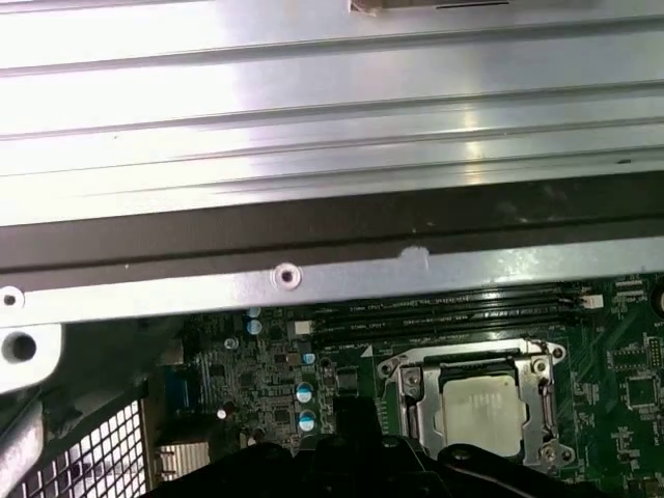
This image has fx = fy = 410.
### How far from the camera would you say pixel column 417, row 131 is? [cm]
25

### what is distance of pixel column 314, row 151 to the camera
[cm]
25

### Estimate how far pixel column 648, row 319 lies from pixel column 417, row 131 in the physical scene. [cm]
17

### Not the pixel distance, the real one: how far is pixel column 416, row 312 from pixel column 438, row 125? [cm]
12

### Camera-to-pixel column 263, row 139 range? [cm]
25

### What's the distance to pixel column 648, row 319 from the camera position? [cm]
22

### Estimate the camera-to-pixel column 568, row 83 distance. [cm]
25

